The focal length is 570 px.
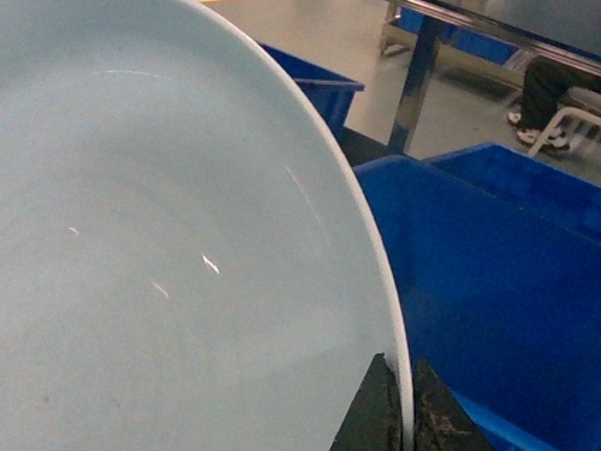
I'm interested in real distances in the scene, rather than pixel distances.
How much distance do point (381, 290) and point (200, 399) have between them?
0.172ft

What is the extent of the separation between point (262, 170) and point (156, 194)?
0.031 metres

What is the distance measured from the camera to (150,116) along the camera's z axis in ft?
0.433

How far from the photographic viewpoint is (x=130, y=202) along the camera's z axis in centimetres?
13.6

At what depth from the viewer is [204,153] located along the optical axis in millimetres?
126

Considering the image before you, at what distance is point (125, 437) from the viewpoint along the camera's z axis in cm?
12.6

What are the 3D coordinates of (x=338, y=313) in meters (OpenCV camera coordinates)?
(0.007, 0.016, 0.102)

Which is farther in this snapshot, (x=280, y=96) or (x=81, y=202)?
(x=81, y=202)

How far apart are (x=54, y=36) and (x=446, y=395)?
116 millimetres

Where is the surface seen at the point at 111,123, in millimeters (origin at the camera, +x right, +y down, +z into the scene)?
(-44, -24, 137)

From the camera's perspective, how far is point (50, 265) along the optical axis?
142mm

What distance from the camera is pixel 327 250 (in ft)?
0.337

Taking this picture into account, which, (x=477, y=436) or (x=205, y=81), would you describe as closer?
(x=477, y=436)

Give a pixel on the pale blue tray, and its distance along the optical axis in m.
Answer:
(126,291), 0.134 m

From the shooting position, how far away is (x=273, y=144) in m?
0.111

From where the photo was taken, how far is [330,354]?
0.337 feet

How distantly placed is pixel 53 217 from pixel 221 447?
0.070 meters
